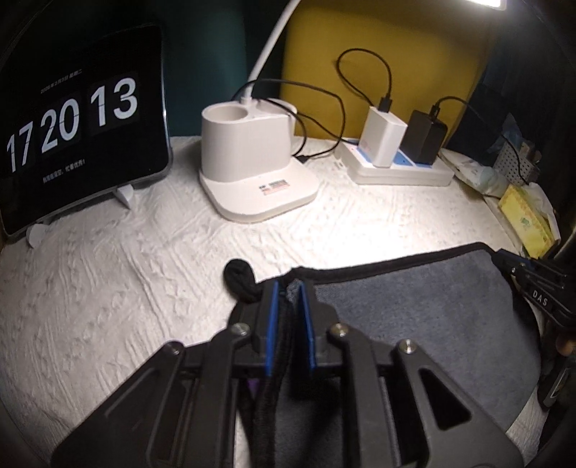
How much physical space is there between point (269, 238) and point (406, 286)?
0.365ft

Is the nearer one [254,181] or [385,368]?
[385,368]

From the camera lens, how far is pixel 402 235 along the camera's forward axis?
0.631 ft

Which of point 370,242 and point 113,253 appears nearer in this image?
point 113,253

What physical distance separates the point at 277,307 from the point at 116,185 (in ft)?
0.640

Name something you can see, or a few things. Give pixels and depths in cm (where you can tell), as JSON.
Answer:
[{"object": "grey towel", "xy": [414, 317], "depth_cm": 12.7}, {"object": "tablet clock", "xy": [72, 122]}, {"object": "white textured tablecloth", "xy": [108, 288], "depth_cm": 11.8}]

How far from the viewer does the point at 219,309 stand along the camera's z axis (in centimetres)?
12.7

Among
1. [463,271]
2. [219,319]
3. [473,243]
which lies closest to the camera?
[219,319]

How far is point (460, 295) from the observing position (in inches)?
5.47

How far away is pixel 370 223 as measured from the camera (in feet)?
0.648

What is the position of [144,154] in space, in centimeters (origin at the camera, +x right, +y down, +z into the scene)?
(-13.9, -7.7, 17.4)

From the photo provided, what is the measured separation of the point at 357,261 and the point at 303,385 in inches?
4.09

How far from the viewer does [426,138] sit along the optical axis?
22.4cm

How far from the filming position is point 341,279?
0.139m

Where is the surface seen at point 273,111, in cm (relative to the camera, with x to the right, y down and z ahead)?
(-1.1, -11.0, 17.8)

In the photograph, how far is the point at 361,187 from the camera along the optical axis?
235 mm

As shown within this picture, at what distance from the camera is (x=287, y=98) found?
9.46 inches

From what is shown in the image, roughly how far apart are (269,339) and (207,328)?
64mm
